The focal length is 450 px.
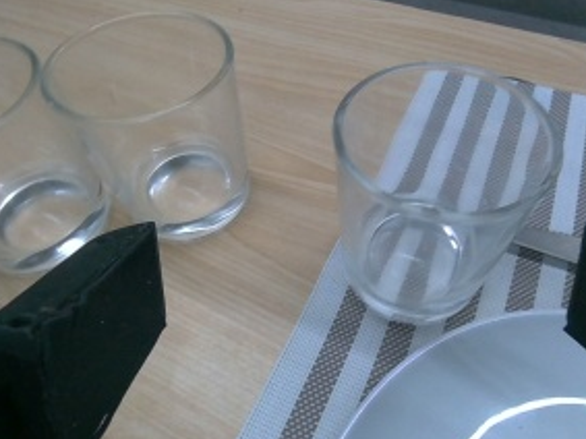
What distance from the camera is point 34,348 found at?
0.186 feet

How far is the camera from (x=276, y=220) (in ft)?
0.760

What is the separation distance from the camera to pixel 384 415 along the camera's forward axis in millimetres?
158

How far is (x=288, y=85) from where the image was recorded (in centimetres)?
29.6

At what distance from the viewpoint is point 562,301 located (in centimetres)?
19.2

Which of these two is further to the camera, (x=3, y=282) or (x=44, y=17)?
(x=44, y=17)

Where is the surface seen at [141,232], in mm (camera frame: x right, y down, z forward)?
(-27, 2, 82)

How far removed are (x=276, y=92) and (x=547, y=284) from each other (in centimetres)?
19.5

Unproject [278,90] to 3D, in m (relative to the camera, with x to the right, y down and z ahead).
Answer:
(-0.009, -0.085, 0.294)

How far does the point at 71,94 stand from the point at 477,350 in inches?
7.50

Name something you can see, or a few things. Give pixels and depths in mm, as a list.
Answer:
- white plate [510, 398]: 164 mm

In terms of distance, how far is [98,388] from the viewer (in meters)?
0.069

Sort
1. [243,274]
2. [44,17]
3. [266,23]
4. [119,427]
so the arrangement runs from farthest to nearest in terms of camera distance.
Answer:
[44,17] > [266,23] > [243,274] > [119,427]

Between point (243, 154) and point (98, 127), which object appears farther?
point (243, 154)

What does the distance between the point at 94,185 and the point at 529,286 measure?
0.208 m

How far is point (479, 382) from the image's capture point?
6.52 inches

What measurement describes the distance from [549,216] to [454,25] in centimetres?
17.8

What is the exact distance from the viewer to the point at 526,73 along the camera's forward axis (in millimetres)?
286
